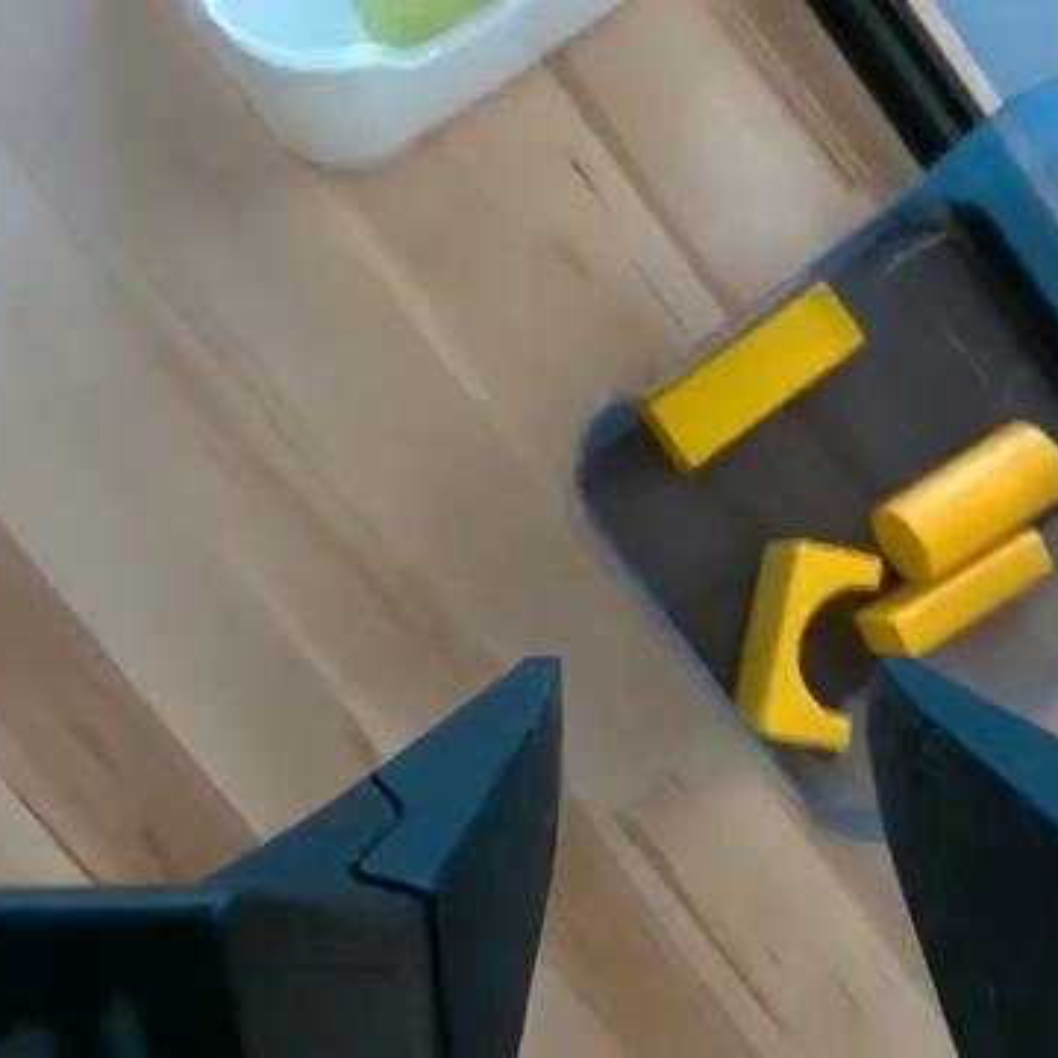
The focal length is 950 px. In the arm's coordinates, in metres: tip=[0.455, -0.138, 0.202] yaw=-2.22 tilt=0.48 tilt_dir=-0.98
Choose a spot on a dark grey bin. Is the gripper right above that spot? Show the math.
Dark grey bin: pixel (968, 324)
Spot straight below the gripper: (560, 648)
Offset right in the image ≈ 0.147 m
Offset up in the image ≈ 0.117 m
Image right, in the arm's axes = (cos(yaw), sin(yaw)) = (cos(-2.22), sin(-2.22)) = (-0.605, -0.797)
Image up, in the arm's axes = (-sin(yaw), cos(yaw)) = (0.797, -0.605)
Move = offset right × image right + offset up × image up = 0.147 × (-0.605, -0.797) + 0.117 × (0.797, -0.605) = (0.004, -0.188) m
Target = tip + move = (0.455, -0.138) + (0.004, -0.188) = (0.459, -0.326) m
Distance to move = √(0.004² + (-0.188)²) = 0.188 m
Lined up (within 0.02 m)? 0.188 ≥ 0.02, so no
